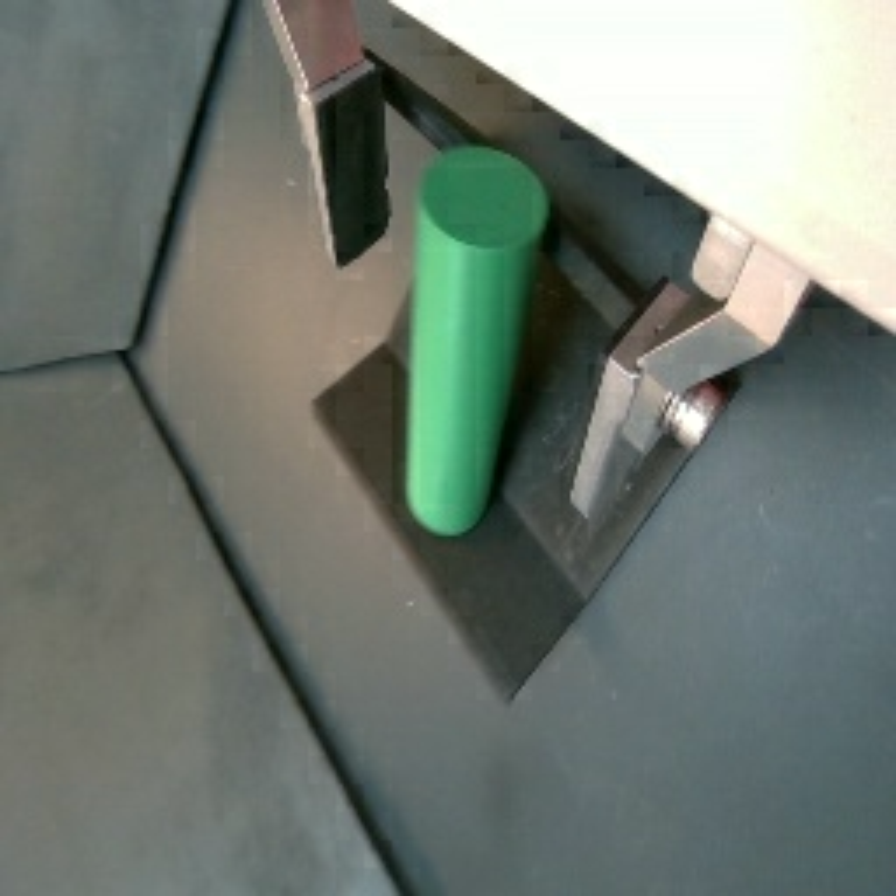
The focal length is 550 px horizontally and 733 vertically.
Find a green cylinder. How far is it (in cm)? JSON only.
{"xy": [481, 211], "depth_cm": 13.2}
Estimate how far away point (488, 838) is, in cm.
24.0
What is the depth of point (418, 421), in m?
0.18
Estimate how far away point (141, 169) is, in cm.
31.9
